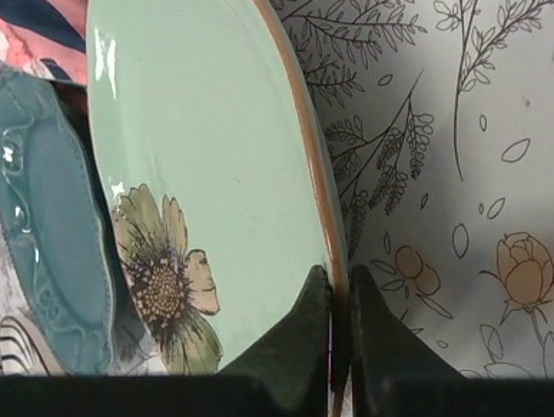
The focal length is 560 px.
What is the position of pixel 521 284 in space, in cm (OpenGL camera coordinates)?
(6.2, -1.9, -13.7)

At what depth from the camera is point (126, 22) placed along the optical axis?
8.37 inches

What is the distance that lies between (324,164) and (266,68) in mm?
41

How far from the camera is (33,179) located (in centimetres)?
41.2

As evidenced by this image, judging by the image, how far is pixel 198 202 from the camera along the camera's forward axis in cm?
22.1

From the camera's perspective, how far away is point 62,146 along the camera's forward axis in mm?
354

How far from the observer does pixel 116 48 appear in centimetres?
22.5

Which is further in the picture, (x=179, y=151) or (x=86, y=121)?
(x=86, y=121)

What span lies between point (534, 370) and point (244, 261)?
10.5 centimetres

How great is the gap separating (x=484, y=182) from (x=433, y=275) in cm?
3.4

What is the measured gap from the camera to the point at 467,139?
14.1cm

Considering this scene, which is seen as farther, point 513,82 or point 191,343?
point 191,343

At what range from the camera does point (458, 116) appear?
0.141m

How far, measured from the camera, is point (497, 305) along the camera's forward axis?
0.472 ft

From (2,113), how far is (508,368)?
0.362 m

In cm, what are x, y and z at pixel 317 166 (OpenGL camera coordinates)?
(0.9, 1.0, -13.0)

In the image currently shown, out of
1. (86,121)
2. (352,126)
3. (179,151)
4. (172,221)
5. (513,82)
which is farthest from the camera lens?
(86,121)

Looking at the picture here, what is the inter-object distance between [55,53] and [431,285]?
0.673ft

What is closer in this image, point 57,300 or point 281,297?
point 281,297

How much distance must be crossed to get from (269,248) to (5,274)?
1.628ft

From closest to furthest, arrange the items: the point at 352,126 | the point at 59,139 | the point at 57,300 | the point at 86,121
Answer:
the point at 352,126 → the point at 86,121 → the point at 59,139 → the point at 57,300

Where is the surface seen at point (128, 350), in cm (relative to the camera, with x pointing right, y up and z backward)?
(-9.2, -8.8, -36.5)

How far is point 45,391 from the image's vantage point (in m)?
0.036
